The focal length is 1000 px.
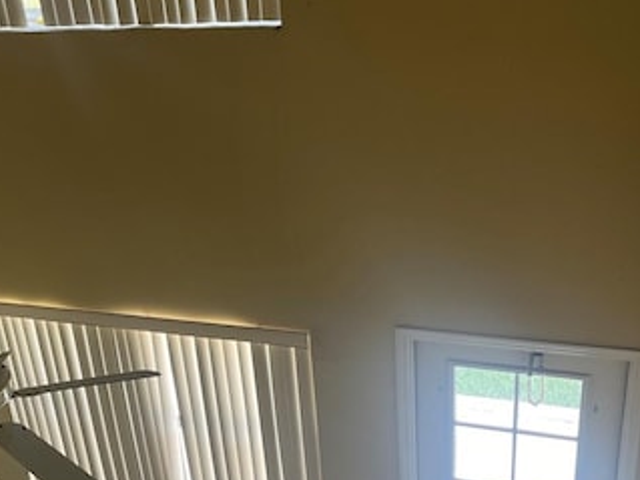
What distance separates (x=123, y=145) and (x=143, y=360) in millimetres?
1082

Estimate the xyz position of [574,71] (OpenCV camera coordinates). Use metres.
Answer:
(0.84, -0.56, 3.51)

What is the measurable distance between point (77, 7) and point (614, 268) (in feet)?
7.40

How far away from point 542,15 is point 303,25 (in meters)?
0.82

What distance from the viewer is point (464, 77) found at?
3621mm

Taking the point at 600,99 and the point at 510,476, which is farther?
the point at 510,476

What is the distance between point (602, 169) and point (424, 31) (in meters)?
0.79

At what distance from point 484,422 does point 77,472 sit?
221cm

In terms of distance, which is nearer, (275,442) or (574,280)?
(574,280)

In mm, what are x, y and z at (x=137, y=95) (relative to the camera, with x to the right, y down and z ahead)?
(-727, -573, 3964)

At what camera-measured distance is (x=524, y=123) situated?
3.64m

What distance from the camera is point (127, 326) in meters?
4.47

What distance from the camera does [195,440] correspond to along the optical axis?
4.73 meters

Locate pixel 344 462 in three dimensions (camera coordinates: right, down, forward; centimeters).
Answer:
(11, 102, 454)

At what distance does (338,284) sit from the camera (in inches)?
163

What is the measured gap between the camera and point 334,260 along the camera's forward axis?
13.4 ft

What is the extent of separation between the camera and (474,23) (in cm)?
353

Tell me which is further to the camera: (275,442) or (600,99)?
(275,442)

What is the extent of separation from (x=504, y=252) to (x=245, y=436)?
1558 mm

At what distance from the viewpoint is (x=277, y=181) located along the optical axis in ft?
13.0

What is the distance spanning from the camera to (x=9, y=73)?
4.07m
